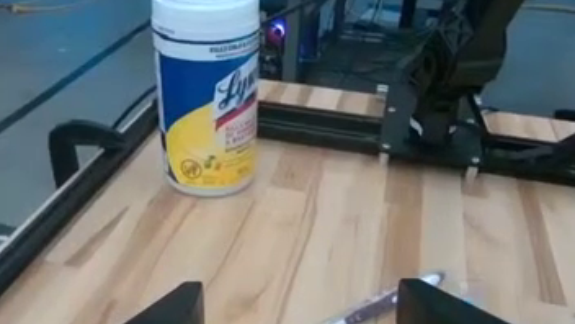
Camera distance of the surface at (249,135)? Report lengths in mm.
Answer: 581 mm.
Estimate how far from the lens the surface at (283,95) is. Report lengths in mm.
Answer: 832 mm.
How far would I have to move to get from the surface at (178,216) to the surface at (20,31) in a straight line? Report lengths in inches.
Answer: 137.8 in.
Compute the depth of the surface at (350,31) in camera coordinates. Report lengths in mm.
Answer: 3074 mm.
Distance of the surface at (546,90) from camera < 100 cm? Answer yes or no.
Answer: No.
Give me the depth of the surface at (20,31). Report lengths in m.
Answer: 3.491 m.
